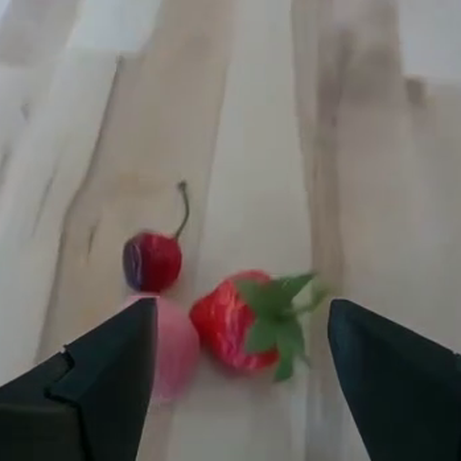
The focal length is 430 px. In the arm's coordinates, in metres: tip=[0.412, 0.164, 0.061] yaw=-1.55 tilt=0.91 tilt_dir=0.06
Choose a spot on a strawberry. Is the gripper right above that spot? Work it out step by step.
Strawberry: pixel (250, 321)
Where the gripper would land: (243, 347)
Error right in the picture: about 0.002 m
Error up in the picture: about 0.007 m
Picture right, in the arm's axes = (cos(yaw), sin(yaw)) = (cos(-1.55), sin(-1.55)) = (0.021, -1.000)
Picture up, in the arm's axes = (-sin(yaw), cos(yaw)) = (1.000, 0.021)
Move = error right * picture right + error up * picture up = 0.002 * (0.021, -1.000) + 0.007 * (1.000, 0.021) = (0.007, -0.002) m
Goal = tip + move = (0.412, 0.164) + (0.007, -0.002) = (0.419, 0.162) m
Length of the move = sqrt(0.007^2 + (-0.002)^2) = 0.007 m
Lined up (within 0.02 m)? 0.007 < 0.02, so yes
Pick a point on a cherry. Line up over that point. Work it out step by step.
Cherry: pixel (153, 259)
Where the gripper would land: (243, 347)
Error right in the picture: about -0.030 m
Error up in the picture: about 0.033 m
Picture right, in the arm's axes = (cos(yaw), sin(yaw)) = (cos(-1.55), sin(-1.55)) = (0.021, -1.000)
Picture up, in the arm's axes = (-sin(yaw), cos(yaw)) = (1.000, 0.021)
Move = error right * picture right + error up * picture up = -0.030 * (0.021, -1.000) + 0.033 * (1.000, 0.021) = (0.032, 0.031) m
Goal = tip + move = (0.412, 0.164) + (0.032, 0.031) = (0.444, 0.195) m
Length of the move = sqrt(0.032^2 + 0.031^2) = 0.045 m
Already lined up (within 0.02 m)? 0.045 >= 0.02, so no
